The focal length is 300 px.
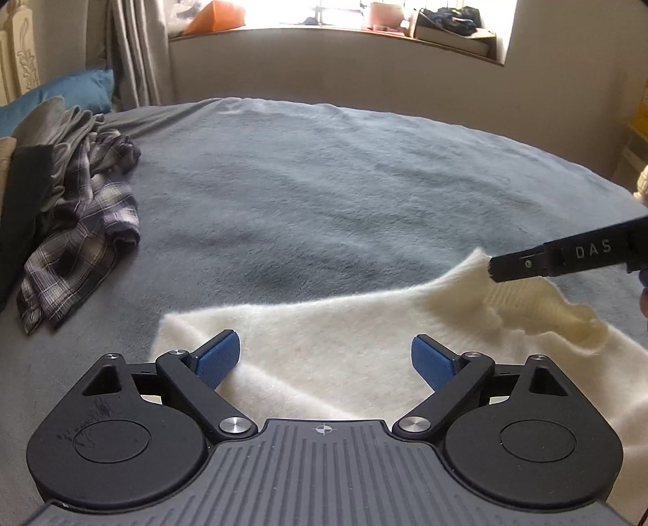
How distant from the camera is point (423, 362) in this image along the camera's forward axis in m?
0.130

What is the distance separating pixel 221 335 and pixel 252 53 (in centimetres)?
127.9

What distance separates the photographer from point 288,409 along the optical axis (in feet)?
0.403

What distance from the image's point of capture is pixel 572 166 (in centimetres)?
46.9

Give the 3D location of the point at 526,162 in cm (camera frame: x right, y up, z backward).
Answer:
(35.3, 18.7, -42.9)

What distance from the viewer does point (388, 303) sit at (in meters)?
0.193

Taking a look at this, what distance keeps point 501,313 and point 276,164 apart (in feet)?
0.924

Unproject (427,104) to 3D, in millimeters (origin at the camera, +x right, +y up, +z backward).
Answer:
(406, 656, -1044)

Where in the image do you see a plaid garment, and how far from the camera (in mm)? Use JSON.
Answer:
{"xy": [81, 227], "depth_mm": 222}

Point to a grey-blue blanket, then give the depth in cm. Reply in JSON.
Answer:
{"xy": [324, 182], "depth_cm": 31.5}

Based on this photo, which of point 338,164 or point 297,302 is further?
point 338,164

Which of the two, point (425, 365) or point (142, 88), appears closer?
point (425, 365)

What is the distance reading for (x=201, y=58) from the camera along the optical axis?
1.004 m

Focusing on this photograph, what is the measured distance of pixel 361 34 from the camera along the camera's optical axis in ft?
2.976

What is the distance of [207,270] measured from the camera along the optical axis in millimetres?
221

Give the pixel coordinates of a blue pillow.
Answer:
(61, 93)

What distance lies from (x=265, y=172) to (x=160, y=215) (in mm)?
126

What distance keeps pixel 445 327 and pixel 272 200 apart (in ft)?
0.641

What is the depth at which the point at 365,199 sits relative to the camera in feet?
0.979

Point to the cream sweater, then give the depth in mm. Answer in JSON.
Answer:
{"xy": [324, 344], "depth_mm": 174}

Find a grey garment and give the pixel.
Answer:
(57, 126)

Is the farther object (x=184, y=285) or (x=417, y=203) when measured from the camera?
(x=417, y=203)
